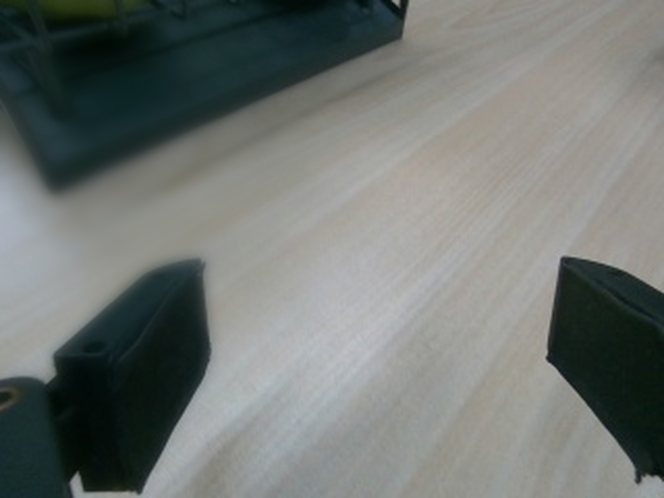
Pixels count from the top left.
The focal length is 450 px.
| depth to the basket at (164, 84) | 197 mm. |
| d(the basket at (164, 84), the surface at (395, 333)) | 145 mm. |
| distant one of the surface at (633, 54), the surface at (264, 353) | The surface at (633, 54). |
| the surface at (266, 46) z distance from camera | 230 mm. |
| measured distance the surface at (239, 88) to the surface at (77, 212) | 92 mm. |
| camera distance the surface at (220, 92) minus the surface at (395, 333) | 58 mm. |
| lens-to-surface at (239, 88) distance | 213 mm. |
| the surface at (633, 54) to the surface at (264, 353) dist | 352 mm. |
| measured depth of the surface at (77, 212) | 168 mm. |
